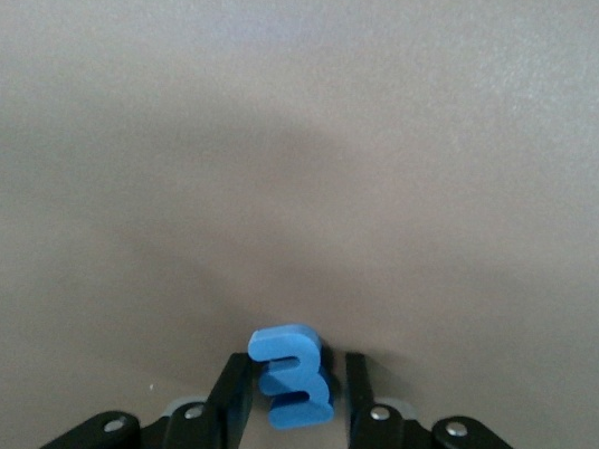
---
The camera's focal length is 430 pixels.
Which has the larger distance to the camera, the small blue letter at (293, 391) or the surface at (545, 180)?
The small blue letter at (293, 391) is deeper.
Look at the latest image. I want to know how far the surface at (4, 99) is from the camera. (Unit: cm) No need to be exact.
About 14cm.
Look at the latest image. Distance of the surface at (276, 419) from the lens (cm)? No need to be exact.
15cm.
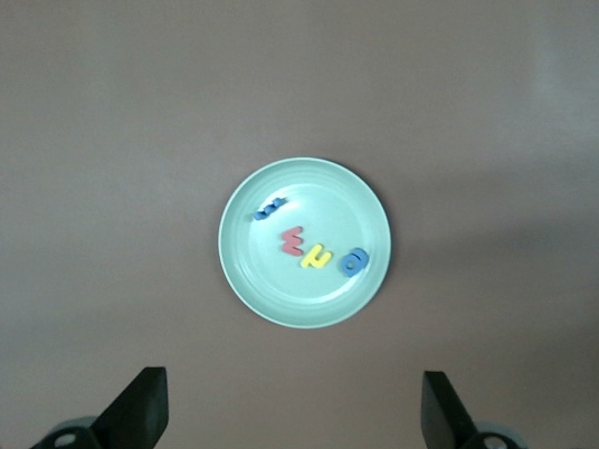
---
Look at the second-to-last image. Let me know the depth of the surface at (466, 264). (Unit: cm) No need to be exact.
It's roughly 14cm from the lens.
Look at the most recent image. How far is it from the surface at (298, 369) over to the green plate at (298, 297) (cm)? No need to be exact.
Just about 10cm.
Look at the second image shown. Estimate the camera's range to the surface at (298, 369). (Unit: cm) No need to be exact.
The depth is 55cm.
